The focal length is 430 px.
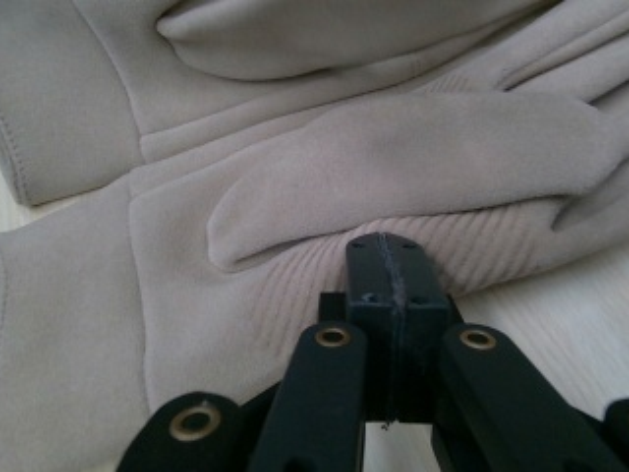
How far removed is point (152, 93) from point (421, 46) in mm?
99

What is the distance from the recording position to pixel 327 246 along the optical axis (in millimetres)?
100

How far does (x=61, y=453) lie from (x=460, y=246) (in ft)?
0.328

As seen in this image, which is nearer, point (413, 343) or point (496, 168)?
point (413, 343)

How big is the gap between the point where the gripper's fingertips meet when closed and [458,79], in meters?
0.065

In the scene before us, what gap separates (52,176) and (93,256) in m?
0.054

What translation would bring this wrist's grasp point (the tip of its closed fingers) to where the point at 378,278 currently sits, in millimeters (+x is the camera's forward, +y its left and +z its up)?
(-33, 3, -1)

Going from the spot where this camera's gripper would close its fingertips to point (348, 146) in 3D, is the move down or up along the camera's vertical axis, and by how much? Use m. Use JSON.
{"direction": "up", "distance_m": 0.029}

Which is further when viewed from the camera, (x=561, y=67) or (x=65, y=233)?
(x=65, y=233)

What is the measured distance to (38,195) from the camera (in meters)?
0.167

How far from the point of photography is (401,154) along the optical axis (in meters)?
0.103

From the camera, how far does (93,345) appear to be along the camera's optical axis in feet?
0.371

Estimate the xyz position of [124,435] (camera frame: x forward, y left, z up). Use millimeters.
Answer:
(98, 43, -45)

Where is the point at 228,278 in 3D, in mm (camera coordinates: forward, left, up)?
(113, 22, -11)

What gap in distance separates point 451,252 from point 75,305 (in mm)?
103

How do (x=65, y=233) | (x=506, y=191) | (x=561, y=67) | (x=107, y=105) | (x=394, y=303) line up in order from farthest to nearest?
(x=107, y=105) → (x=65, y=233) → (x=561, y=67) → (x=506, y=191) → (x=394, y=303)

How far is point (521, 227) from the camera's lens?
0.298 feet

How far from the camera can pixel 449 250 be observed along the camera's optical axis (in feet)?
0.306

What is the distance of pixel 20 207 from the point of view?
0.168 metres

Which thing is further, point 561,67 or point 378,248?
point 561,67

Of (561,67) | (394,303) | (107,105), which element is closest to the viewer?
(394,303)

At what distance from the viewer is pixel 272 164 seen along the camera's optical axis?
12.2 cm

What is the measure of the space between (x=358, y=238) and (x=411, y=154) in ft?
0.085

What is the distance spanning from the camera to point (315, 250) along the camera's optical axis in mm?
101

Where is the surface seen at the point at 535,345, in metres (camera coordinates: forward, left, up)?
(0.103, -0.055, -0.027)

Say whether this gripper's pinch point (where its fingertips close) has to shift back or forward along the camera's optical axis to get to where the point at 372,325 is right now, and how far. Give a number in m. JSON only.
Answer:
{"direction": "back", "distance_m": 0.040}

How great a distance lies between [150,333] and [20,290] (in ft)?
0.169
